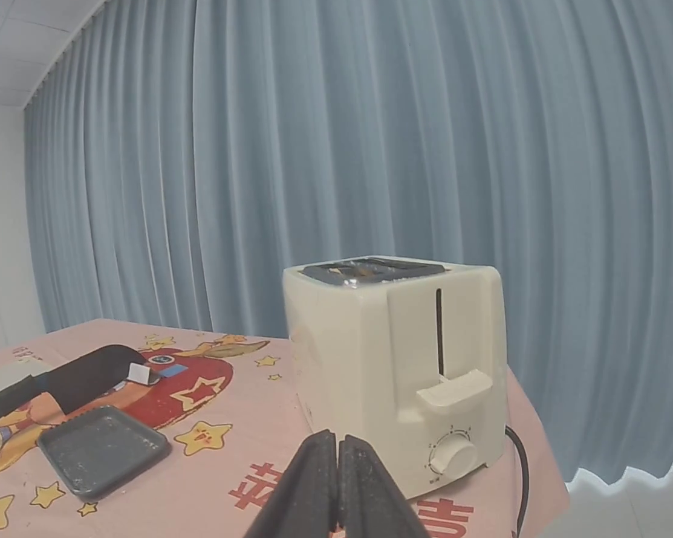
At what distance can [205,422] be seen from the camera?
0.31 m

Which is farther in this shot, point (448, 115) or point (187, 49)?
point (187, 49)

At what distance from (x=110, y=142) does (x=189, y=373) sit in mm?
1817

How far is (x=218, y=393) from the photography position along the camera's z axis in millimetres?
381

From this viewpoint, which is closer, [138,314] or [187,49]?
[187,49]

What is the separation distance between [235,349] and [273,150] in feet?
2.55

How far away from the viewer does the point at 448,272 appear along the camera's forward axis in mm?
196

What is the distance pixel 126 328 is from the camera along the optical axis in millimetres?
756

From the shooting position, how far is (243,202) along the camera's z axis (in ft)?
3.85

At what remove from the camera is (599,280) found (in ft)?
2.35

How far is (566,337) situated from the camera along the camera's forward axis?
0.80 m

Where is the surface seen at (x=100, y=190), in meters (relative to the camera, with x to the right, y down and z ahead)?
(-1.485, -0.499, 1.667)

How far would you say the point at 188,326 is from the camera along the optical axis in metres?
1.41

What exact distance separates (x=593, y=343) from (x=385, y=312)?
0.95 m

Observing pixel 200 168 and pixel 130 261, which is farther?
pixel 130 261

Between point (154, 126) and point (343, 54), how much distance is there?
102.7 cm

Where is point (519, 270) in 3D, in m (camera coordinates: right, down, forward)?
(0.527, 0.002, 0.824)

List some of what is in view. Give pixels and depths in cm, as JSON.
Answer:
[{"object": "toaster", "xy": [394, 356], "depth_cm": 17.3}, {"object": "dial", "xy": [453, 453], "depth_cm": 17.2}, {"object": "lever", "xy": [453, 390], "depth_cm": 17.2}]
